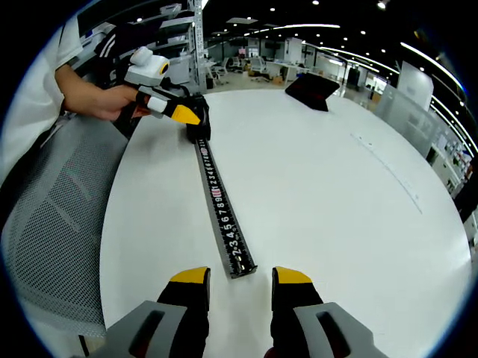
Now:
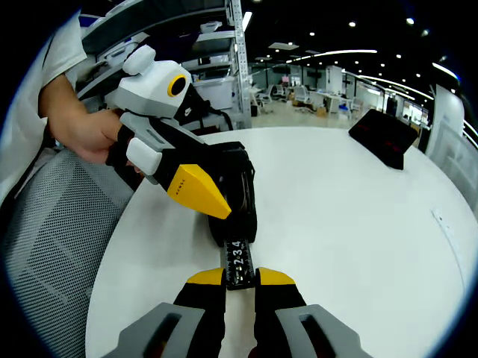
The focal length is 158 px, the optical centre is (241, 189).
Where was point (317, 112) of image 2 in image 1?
[274, 80]
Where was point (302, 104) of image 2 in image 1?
[259, 74]
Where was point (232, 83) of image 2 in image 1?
[189, 60]
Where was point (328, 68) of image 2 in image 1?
[288, 39]
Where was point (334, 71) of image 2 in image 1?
[293, 43]
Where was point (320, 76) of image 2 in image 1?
[279, 47]
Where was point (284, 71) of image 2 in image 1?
[241, 44]
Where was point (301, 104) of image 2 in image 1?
[257, 73]
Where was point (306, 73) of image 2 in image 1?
[264, 45]
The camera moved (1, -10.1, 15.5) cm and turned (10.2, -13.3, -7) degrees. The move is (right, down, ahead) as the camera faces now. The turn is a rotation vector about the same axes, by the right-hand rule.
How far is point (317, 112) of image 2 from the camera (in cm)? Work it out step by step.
In image 1: (274, 80)
Lens distortion: too large to triangulate
Estimated depth ~ 344.6 cm
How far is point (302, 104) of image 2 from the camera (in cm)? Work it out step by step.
In image 1: (259, 74)
Lens distortion: too large to triangulate
Estimated depth ~ 395.5 cm
